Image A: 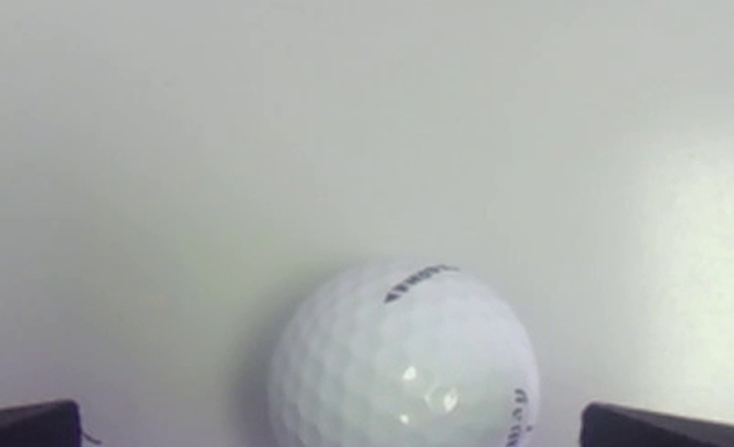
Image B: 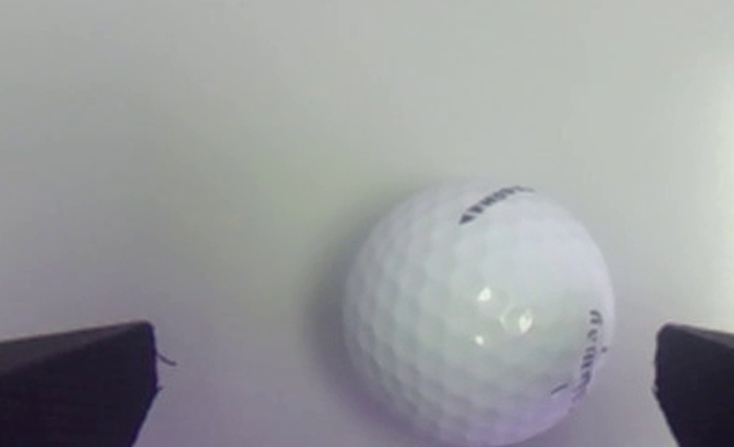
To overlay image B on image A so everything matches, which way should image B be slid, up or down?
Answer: Down.
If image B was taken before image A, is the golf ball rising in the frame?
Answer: No.
